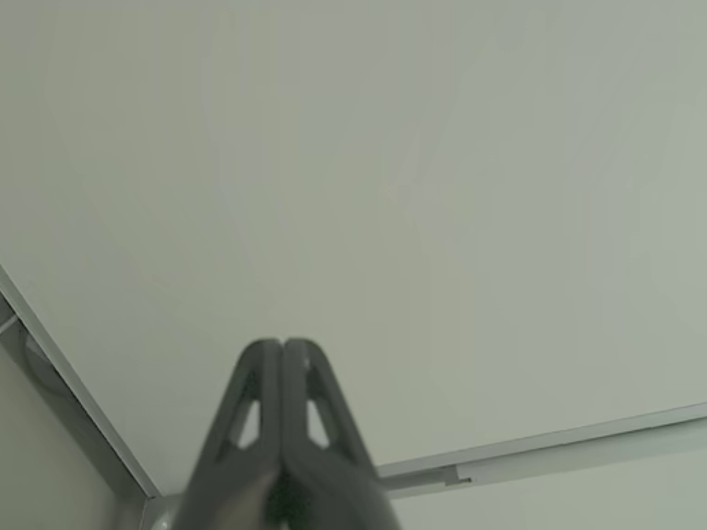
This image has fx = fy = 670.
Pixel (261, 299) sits 0.742 metres from the camera.
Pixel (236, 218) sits 0.687 metres from the camera.
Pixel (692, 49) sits 0.612 metres from the camera.
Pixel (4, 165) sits 0.650 metres from the camera.
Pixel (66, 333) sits 0.764 metres from the camera.
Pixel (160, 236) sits 0.696 metres from the camera.
